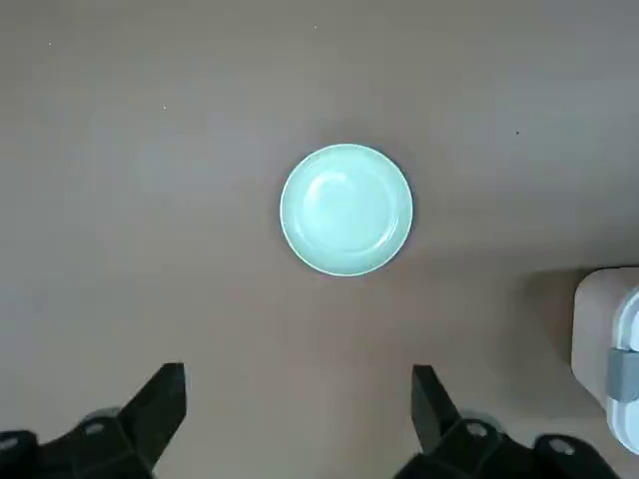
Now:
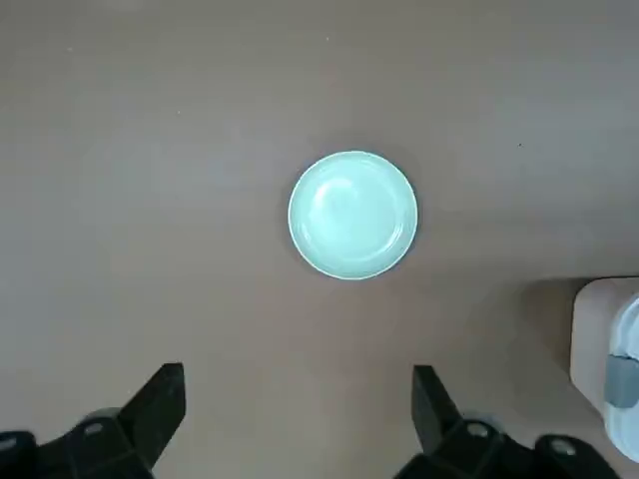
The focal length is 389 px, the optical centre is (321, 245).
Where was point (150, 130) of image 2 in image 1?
[136, 127]
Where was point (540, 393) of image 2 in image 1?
[541, 386]
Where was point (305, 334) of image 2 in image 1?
[301, 332]
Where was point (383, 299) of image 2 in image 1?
[380, 295]
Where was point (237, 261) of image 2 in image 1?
[230, 260]
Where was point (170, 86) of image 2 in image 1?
[155, 81]
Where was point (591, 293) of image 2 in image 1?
[592, 285]
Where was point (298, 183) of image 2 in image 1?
[289, 178]
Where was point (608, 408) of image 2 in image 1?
[610, 401]
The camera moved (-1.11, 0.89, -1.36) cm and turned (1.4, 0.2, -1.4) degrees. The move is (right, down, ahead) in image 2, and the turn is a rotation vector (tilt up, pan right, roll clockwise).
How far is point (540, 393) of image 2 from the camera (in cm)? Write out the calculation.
Match in image 1: (541, 386)
Lens distortion: small
Without the rotation = (541, 386) rotated by (-1.4, -0.2, 1.4) degrees = (538, 402)
Parallax in y = 402 - 393 = 9 px, too small to triangulate
Depth ≈ 64.3 cm
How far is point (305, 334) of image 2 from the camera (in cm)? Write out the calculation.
Match in image 1: (301, 332)
Lens distortion: small
Without the rotation = (301, 332) rotated by (-1.4, -0.2, 1.4) degrees = (297, 342)
Parallax in x = 297 - 305 = -8 px, too small to triangulate
Depth ≈ 65.4 cm
